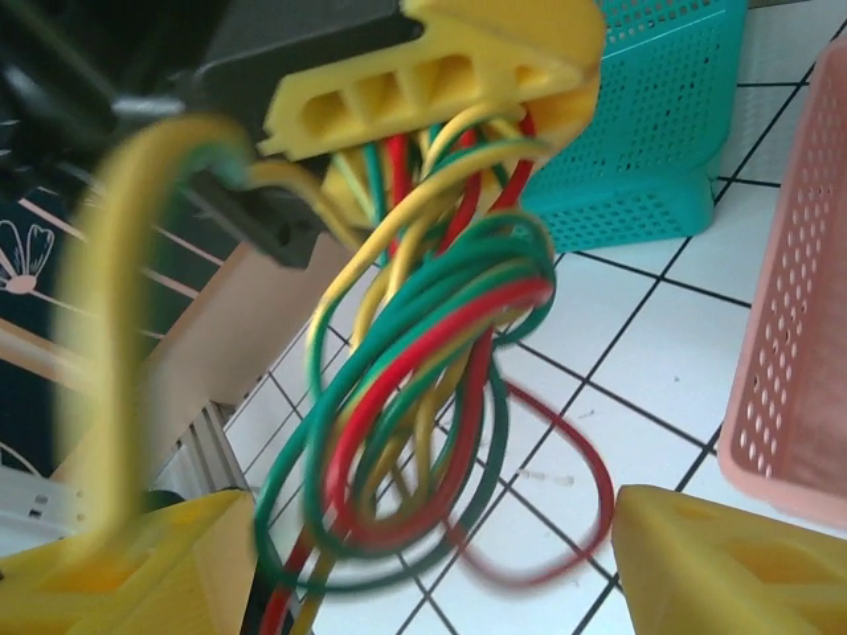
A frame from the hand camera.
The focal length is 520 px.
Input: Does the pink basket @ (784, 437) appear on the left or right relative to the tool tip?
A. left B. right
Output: B
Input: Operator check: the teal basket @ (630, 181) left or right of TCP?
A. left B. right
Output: B
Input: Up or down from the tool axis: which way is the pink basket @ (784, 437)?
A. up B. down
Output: B
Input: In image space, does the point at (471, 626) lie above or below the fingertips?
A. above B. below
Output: B
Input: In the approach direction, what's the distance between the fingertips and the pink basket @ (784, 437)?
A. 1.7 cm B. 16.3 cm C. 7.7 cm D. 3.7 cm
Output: B
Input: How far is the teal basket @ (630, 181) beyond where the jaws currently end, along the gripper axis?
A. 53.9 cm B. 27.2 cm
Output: B
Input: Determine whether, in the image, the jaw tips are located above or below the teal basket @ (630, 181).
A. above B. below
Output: B
